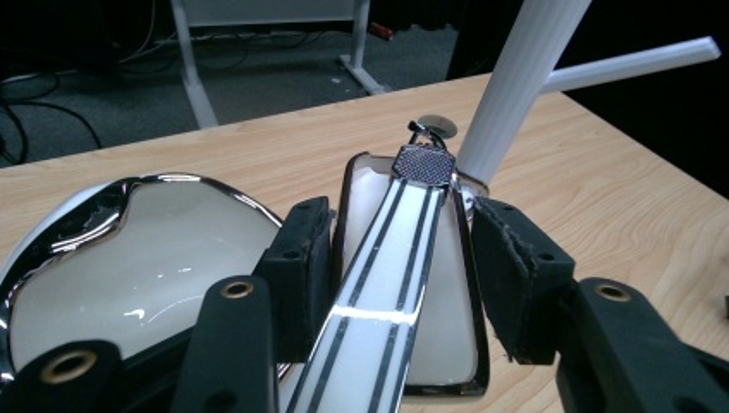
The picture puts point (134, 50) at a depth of 1.72 m.
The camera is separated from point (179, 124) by 1.47 m.
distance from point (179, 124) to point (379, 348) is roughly 1.62 m
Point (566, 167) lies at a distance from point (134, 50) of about 1.95 m.
